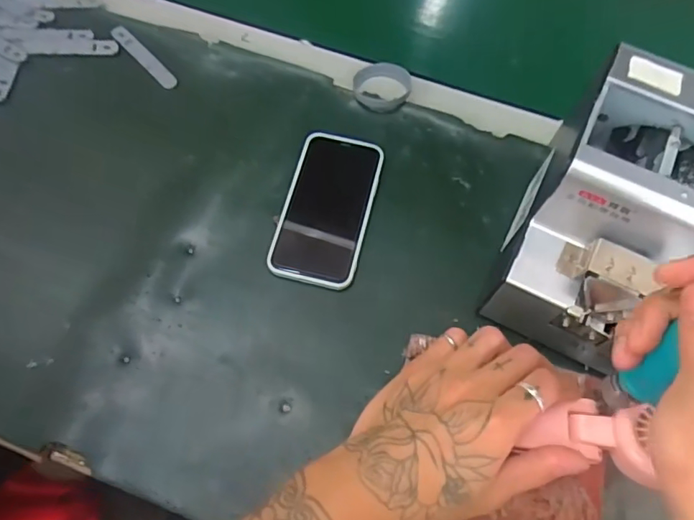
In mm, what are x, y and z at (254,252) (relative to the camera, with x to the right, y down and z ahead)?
(-79, -6, 450)

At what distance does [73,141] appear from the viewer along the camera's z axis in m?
0.481

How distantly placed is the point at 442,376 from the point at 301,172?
237 millimetres

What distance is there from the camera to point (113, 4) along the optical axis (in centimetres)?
54.8

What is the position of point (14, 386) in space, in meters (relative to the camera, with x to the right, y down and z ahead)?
(-0.248, 0.094, 0.393)

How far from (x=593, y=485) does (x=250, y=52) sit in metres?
0.480

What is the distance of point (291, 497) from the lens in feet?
1.028

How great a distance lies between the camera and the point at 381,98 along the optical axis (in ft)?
1.692

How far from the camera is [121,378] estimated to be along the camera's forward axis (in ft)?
1.315

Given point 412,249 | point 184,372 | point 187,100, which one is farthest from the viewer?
point 187,100

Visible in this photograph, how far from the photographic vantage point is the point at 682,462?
24.0cm

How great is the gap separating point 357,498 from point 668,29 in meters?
0.844

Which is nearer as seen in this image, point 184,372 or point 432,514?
point 432,514

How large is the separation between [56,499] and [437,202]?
83.3 centimetres

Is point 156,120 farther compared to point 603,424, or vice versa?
point 156,120

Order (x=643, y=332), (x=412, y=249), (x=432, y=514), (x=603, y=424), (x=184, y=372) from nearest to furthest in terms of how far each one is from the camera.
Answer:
(x=643, y=332)
(x=432, y=514)
(x=603, y=424)
(x=184, y=372)
(x=412, y=249)

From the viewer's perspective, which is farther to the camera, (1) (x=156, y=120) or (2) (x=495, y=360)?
(1) (x=156, y=120)

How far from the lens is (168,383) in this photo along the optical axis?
1.317ft

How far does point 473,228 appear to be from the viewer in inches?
18.25

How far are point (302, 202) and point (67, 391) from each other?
9.41 inches

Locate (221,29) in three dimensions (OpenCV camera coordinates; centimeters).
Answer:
(-12.9, -23.6, 54.1)

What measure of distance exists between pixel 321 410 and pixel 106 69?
390mm

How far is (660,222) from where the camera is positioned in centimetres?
32.7
